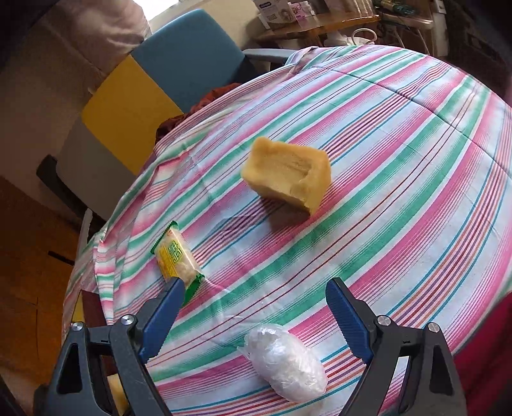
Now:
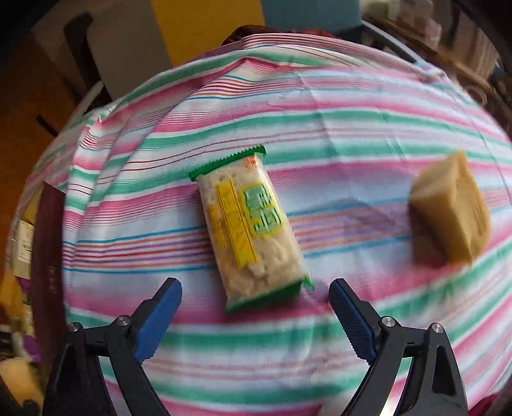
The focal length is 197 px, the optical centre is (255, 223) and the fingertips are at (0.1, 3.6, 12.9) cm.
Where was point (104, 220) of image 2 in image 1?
[123, 294]
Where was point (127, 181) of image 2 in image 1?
[128, 269]
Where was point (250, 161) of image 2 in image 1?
[168, 231]
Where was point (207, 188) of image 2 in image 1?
[157, 254]
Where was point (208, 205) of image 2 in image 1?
[159, 262]
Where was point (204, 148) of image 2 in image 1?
[156, 235]
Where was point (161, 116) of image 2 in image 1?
[132, 225]
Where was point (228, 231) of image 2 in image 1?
[166, 269]
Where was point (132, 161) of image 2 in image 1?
[127, 258]
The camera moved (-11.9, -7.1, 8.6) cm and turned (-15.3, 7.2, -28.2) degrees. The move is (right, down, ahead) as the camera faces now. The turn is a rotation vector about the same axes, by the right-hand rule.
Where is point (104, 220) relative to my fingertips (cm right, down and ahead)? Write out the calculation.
In image 1: (123, 294)
Lens distortion: large, but it has little effect on this depth
With the camera's turn undone = (123, 294) rotated by (15.3, -7.2, 28.2) degrees = (80, 163)
Shift in y = 163 - 220 = -57 px
Pixels from centre = 163 - 223 = -60 px
Depth = (focal length × move down - pixels from centre × move ahead) / shift = (197 × (-7.1) - (-60) × 8.6) / (-57) = (-1398.7 - (-516)) / (-57) = -882.7 / (-57) = 15.5 cm
Right of the camera ≈ -15.1 cm
Down from the camera ≈ -0.4 cm
Offset = (right, down, depth) - fingertips = (-15.1, -0.4, 15.5) - (0.1, 3.6, 12.9) = (-15.2, -4.0, 2.6) cm
Between the fingers? no
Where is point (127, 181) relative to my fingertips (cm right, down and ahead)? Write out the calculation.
In image 1: (128, 269)
Lens distortion: large, but it has little effect on this depth
With the camera's turn undone = (128, 269) rotated by (15.3, -7.2, 28.2) degrees = (93, 140)
Shift in y = 140 - 181 = -41 px
Pixels from centre = 140 - 223 = -83 px
Depth = (focal length × move down - pixels from centre × move ahead) / shift = (197 × (-7.1) - (-83) × 8.6) / (-41) = (-1398.7 - (-713.8)) / (-41) = -684.9 / (-41) = 16.7 cm
Right of the camera ≈ -12.9 cm
Down from the camera ≈ -4.3 cm
Offset = (right, down, depth) - fingertips = (-12.9, -4.3, 16.7) - (0.1, 3.6, 12.9) = (-13.0, -7.9, 3.8) cm
Between the fingers? no
